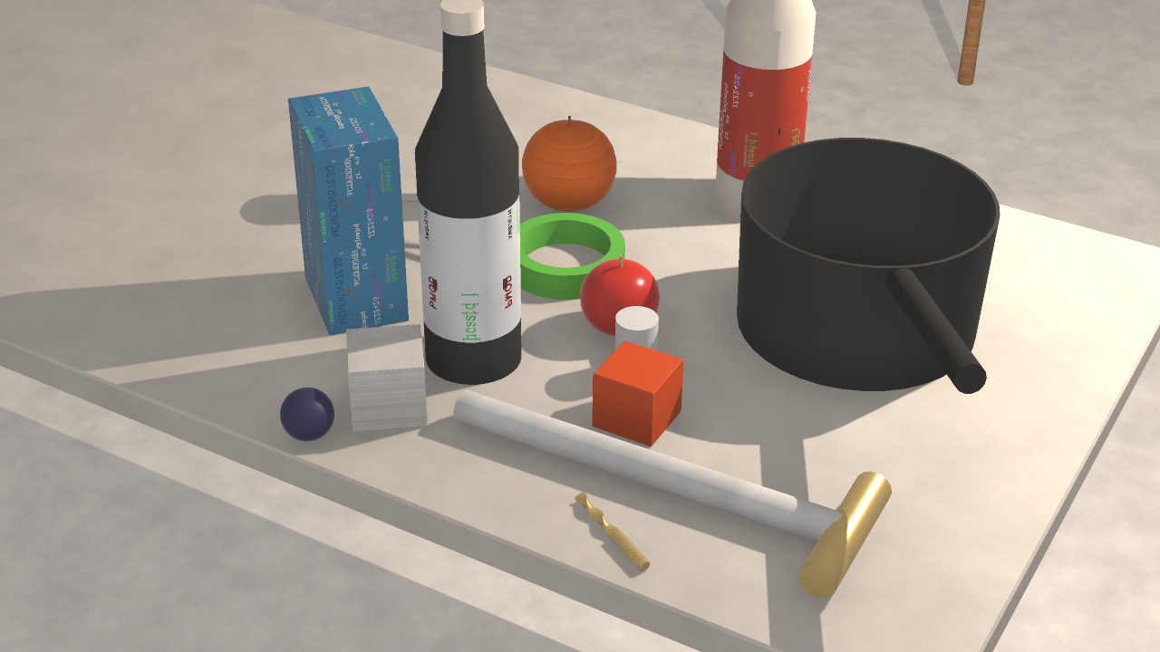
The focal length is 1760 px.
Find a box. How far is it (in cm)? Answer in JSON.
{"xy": [350, 208], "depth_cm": 135.4}
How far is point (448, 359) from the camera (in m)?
1.352
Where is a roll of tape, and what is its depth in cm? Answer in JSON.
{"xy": [565, 233], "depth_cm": 152.5}
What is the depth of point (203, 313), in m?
1.438
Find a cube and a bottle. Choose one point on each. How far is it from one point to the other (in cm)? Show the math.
Cube: at (386, 378), depth ≈ 128.6 cm
Bottle: at (468, 215), depth ≈ 127.3 cm
Offset in the image plane ≈ 13.3 cm
Depth offset = 128.6 - 127.3 = 1.3 cm
Distance = √(offset in the image plane² + depth offset²) = √(13.3² + 1.3²) = 13.4 cm
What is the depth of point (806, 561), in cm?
116.7
